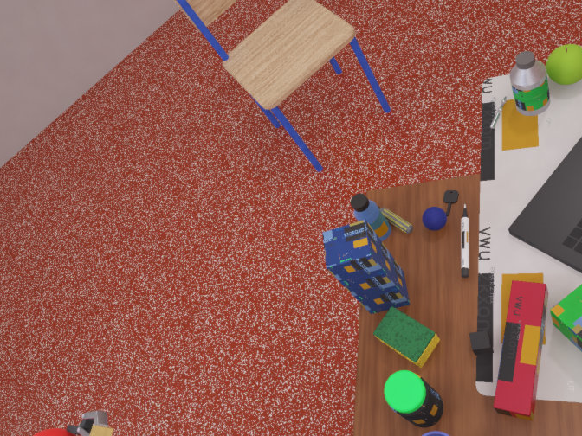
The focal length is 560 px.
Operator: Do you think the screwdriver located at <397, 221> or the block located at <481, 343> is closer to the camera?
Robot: the block
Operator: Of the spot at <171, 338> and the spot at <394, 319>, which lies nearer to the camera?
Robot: the spot at <394, 319>
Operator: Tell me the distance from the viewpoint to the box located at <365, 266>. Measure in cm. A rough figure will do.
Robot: 84 centimetres
